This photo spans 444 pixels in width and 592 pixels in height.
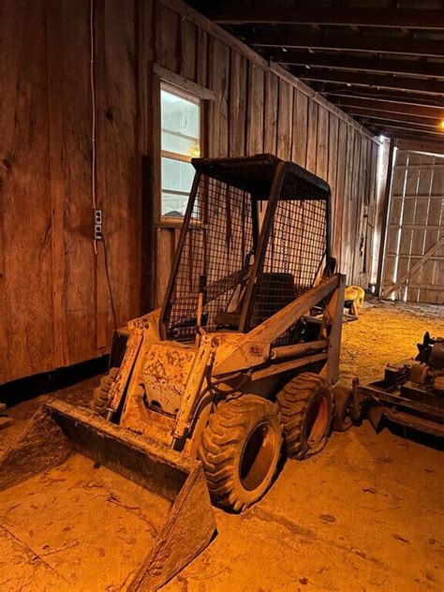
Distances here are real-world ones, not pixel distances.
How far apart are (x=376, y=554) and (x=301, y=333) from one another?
2166 millimetres

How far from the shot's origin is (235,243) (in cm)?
638

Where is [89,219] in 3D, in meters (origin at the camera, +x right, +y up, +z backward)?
(-1.37, 0.79, -4.45)

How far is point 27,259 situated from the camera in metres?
3.95

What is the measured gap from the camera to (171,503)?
8.44ft

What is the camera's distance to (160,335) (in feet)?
10.8

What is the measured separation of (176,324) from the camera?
3.57 metres

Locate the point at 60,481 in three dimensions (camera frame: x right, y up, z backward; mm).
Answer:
(-1080, -1243, -2865)

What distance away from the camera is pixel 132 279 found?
5043 millimetres

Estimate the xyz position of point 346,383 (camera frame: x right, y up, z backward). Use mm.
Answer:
(1455, -1027, -5023)

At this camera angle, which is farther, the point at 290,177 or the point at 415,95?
the point at 415,95

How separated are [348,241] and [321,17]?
6.55 meters

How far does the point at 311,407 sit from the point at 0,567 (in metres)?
2.28

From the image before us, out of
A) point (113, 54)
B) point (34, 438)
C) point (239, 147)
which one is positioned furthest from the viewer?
point (239, 147)

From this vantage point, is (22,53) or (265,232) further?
(22,53)

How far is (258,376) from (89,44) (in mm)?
3660

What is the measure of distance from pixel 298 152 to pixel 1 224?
593 cm

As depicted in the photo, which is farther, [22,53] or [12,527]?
[22,53]

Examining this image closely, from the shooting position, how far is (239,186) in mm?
3873

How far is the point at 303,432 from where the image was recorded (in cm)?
328

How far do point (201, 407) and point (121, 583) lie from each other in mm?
985

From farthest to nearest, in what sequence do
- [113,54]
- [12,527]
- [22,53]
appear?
[113,54] → [22,53] → [12,527]

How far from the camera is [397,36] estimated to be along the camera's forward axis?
5637 mm
